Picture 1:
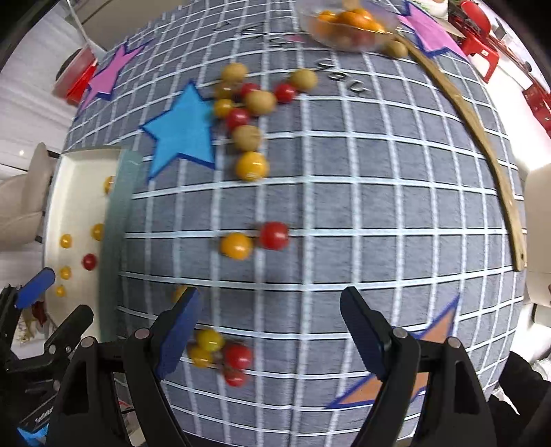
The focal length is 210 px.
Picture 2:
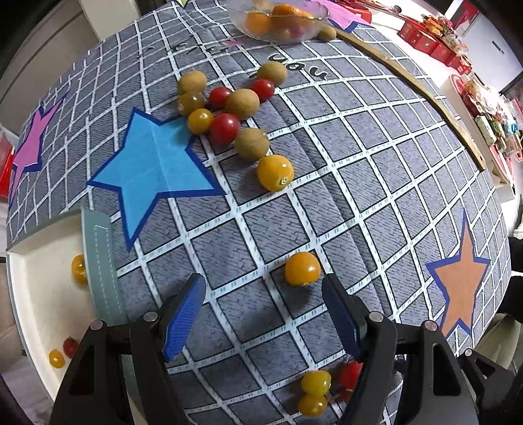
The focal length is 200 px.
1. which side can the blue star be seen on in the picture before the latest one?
left
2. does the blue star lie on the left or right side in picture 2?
left
